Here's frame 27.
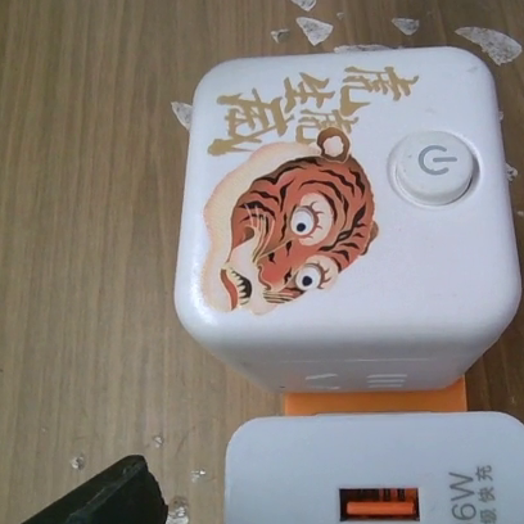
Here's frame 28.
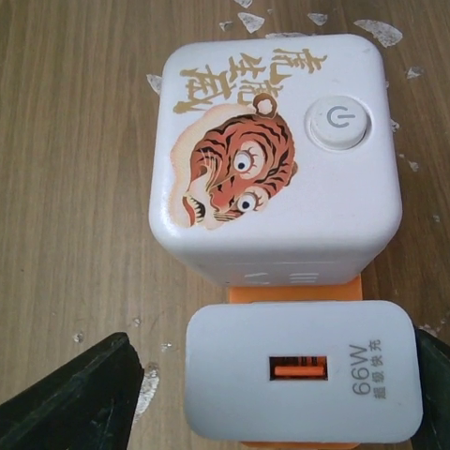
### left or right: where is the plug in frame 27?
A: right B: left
A

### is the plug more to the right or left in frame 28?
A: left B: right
B

